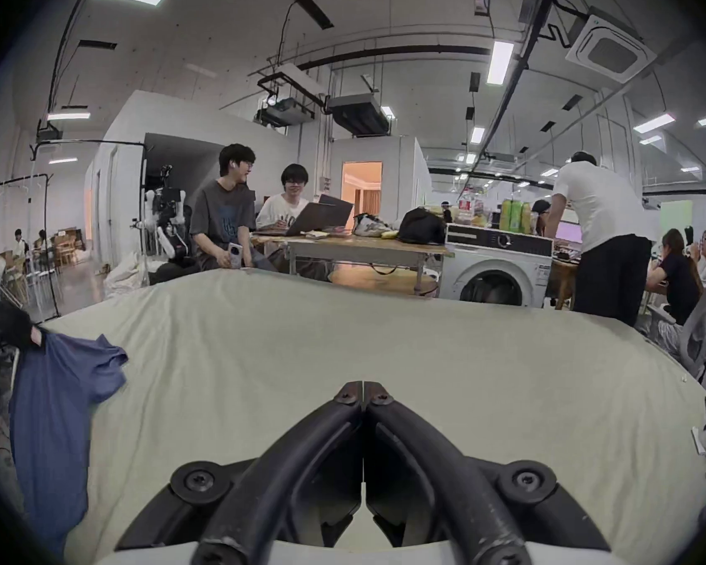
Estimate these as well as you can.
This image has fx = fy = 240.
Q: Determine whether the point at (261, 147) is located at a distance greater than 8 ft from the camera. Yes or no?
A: Yes.
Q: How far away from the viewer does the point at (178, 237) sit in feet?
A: 7.7 ft.
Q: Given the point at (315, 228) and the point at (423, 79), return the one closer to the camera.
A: The point at (315, 228).
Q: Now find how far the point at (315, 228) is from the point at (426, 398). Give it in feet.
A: 3.7 ft.
